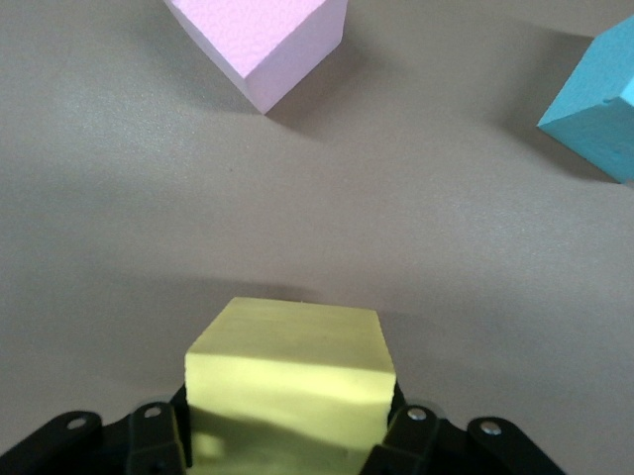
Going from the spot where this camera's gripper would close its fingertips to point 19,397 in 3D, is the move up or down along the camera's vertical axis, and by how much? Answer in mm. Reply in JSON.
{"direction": "down", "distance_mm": 28}

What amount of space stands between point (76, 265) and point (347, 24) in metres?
0.203

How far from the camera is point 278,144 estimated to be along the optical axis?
0.214m

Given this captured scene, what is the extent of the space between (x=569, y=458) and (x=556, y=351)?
0.067 m

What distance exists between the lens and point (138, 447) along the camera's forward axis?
0.300 ft

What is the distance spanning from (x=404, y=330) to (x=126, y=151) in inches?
7.36

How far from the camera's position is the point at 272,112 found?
21.3cm

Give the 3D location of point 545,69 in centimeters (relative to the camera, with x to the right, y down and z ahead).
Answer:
(12.7, -9.7, 21.4)

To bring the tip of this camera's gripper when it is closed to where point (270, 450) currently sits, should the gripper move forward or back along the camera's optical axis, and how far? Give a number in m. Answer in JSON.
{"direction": "back", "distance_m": 0.047}

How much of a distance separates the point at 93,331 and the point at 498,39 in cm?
28.3

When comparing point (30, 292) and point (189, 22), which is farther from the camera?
point (30, 292)

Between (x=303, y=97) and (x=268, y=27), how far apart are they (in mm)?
66

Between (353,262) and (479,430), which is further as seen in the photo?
(353,262)

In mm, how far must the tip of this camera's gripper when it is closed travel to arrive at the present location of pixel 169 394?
100

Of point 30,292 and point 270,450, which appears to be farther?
point 30,292

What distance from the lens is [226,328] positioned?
0.134 m

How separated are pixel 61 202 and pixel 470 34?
24.7cm

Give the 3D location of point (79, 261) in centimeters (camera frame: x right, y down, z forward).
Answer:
(-13.6, 1.1, 21.6)

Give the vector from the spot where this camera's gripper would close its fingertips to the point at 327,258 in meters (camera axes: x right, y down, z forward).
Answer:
(0.014, -0.053, 0.054)

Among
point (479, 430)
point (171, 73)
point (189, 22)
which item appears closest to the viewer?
point (479, 430)

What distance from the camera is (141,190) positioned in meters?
0.214

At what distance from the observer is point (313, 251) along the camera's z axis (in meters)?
0.218

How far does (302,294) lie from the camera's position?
0.721 ft

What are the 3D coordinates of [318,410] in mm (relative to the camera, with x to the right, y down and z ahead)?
(0, 51, 115)

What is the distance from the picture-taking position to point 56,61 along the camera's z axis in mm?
208

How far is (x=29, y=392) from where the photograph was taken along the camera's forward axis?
0.221m

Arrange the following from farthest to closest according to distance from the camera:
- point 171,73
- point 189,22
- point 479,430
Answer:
point 171,73 → point 189,22 → point 479,430
